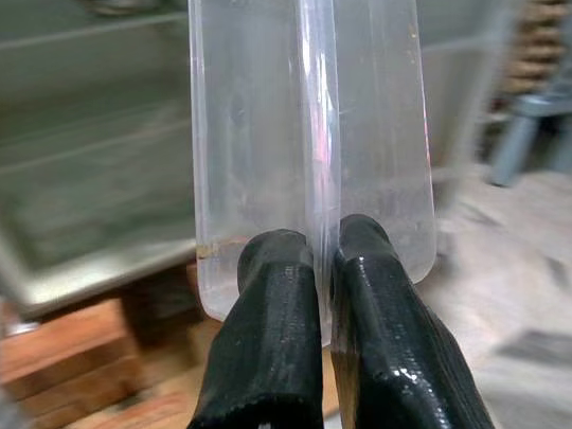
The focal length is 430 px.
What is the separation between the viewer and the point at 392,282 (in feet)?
0.223

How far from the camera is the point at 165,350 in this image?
0.901 m

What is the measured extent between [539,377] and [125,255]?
2.775ft

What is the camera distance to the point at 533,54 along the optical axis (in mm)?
1088

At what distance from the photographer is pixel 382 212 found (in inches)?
4.84

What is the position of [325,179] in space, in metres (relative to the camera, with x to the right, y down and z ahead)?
(0.008, -0.007, 0.090)

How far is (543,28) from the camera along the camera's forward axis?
40.95 inches

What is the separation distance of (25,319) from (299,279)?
2.680ft

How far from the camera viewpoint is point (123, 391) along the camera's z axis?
818mm

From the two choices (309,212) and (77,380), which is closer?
(309,212)

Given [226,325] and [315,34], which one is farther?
[315,34]

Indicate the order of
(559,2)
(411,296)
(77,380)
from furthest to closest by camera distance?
(559,2) > (77,380) > (411,296)

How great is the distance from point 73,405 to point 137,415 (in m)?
0.113

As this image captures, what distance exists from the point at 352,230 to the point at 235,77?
79mm

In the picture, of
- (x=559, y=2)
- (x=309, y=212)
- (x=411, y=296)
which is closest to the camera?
(x=411, y=296)

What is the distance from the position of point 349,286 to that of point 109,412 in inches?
35.27

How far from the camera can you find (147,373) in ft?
2.847

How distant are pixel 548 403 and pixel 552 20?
85.8 cm

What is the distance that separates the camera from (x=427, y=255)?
136mm

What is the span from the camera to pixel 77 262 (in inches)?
31.39

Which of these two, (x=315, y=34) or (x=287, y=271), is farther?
(x=315, y=34)

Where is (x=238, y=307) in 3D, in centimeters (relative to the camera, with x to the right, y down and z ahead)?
(-0.7, 1.5, 6.8)

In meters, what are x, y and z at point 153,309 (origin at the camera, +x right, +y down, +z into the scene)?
(-0.296, 0.212, 0.963)
